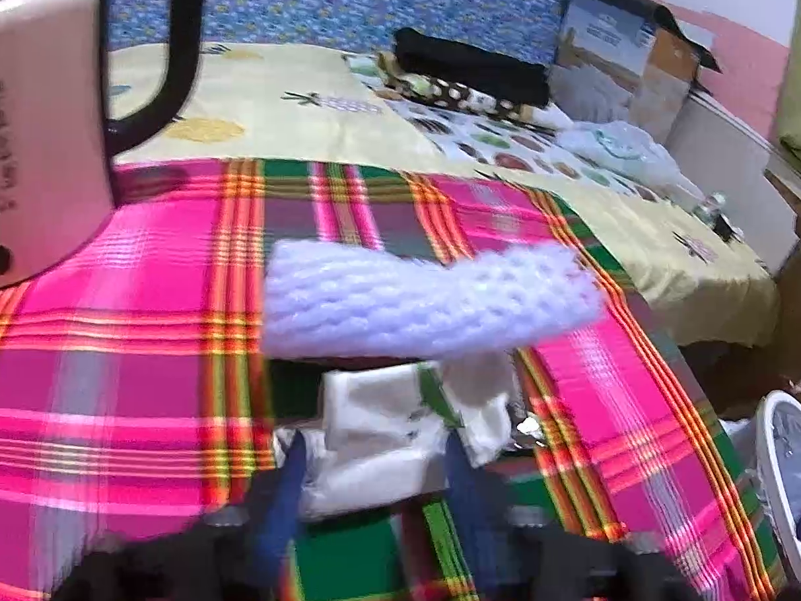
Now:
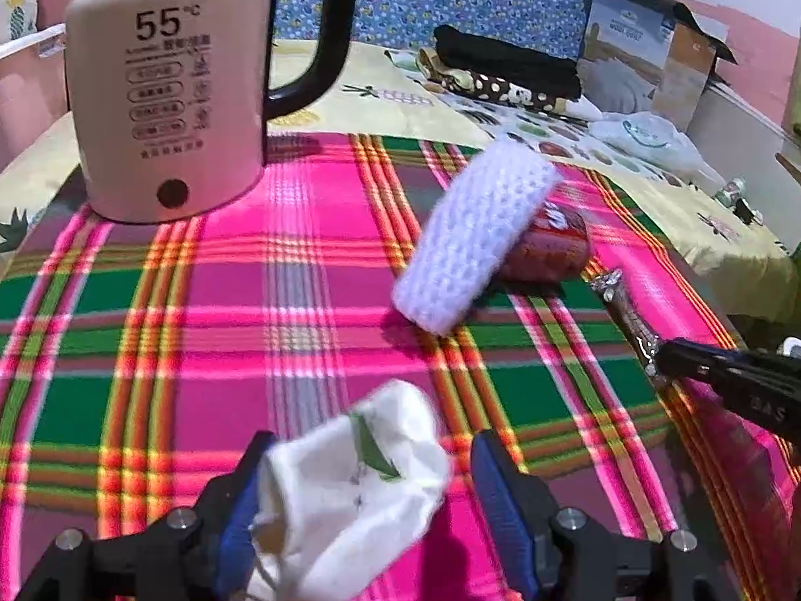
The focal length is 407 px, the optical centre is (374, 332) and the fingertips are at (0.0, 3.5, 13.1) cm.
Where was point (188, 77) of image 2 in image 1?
out of view
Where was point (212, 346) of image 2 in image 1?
out of view
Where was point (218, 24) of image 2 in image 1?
[16, 64]
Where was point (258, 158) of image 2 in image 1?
[104, 202]
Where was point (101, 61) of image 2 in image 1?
out of view
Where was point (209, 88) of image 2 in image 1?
[12, 141]
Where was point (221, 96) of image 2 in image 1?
[29, 146]
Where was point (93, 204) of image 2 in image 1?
out of view
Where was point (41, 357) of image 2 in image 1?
out of view
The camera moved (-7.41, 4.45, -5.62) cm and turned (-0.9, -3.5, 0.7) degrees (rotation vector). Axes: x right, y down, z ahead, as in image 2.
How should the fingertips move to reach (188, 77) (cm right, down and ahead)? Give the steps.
Same point in image 1: out of view, so can't triangulate
Estimated depth: about 16.8 cm
Right of the camera: about -9.9 cm
Down from the camera: about -13.6 cm
From the fingertips = (right, down, depth) - fingertips = (-9.9, -13.6, 16.8) - (0.0, 3.5, 13.1) = (-9.9, -17.1, 3.7) cm
Between the fingers? no
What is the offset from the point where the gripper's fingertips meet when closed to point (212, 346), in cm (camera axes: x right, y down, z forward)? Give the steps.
Same point in image 1: out of view, so can't triangulate
Estimated depth: about 16.8 cm
Right of the camera: about -7.1 cm
Down from the camera: about 0.6 cm
From the fingertips = (right, down, depth) - fingertips = (-7.1, 0.6, 16.8) - (0.0, 3.5, 13.1) = (-7.1, -2.9, 3.7) cm
Between the fingers? no
